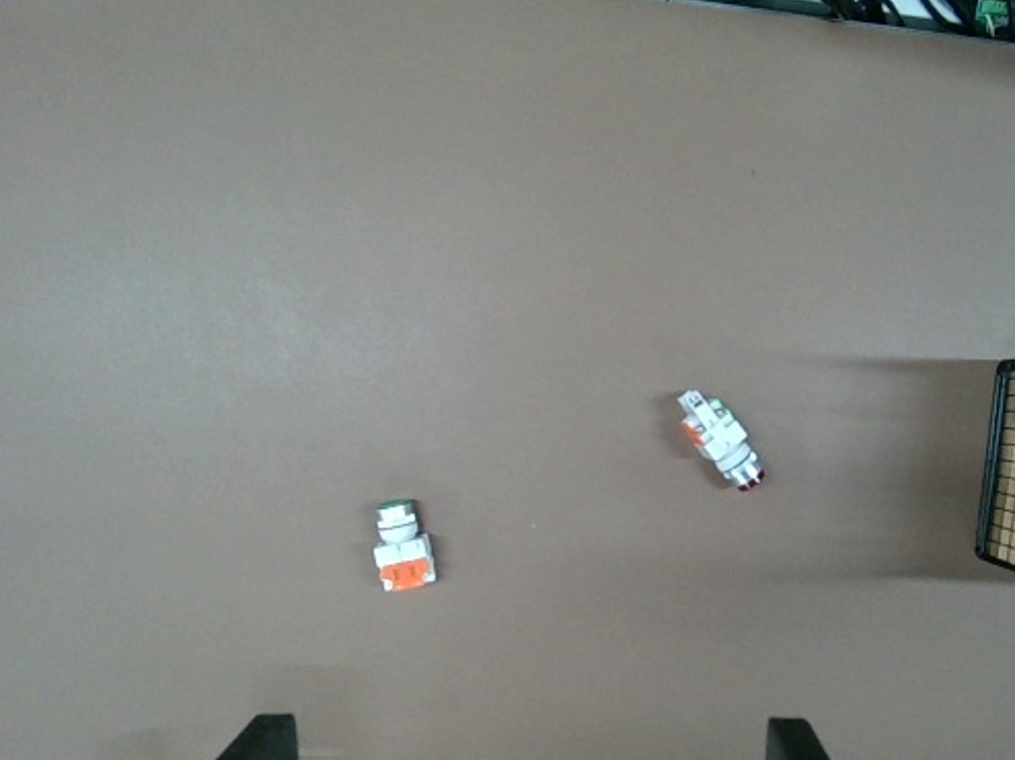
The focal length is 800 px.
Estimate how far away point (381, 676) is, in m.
0.608
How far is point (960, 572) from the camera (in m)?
0.634
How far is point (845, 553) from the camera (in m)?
0.626
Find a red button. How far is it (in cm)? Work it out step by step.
Position in the image: (720, 438)
Endpoints: (686, 393), (755, 485)
Size in pixels = √((755 − 686)² + (485 − 393)²) = 115 px
Physical size ≈ 8.4 cm
Distance from the camera = focal length × physical size ÷ size in pixels = 800 × 8.4 ÷ 115 = 58.4 cm
